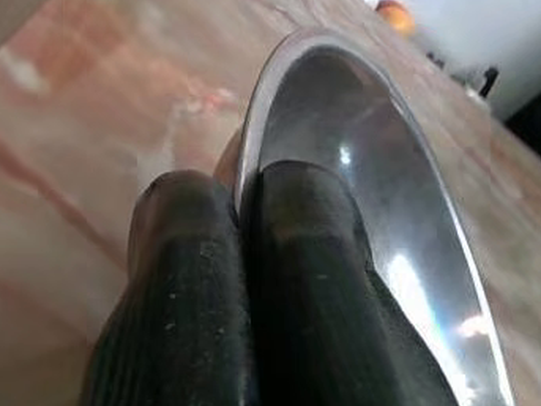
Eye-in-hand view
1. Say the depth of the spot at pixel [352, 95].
7 in.
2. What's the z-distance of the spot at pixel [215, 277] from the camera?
3 in.
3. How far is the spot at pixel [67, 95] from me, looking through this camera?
9 in.
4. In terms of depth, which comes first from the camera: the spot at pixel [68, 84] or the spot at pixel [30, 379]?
The spot at pixel [30, 379].
